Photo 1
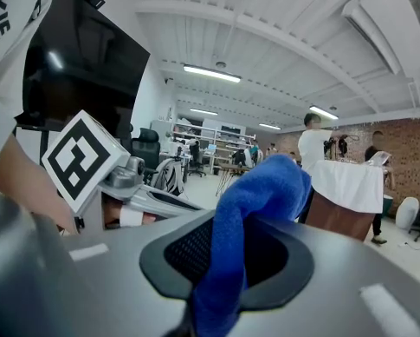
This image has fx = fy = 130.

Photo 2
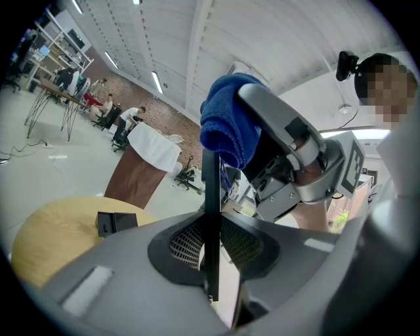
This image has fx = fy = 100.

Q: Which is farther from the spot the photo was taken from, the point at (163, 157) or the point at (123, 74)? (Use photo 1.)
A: the point at (163, 157)
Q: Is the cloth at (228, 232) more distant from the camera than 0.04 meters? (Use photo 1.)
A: yes
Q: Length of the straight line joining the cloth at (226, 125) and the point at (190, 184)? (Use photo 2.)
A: about 3.82 meters
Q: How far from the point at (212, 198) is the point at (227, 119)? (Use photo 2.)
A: about 0.08 meters
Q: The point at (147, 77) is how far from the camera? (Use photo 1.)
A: about 2.26 meters
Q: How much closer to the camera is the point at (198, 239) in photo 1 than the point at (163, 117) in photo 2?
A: 3.67 meters
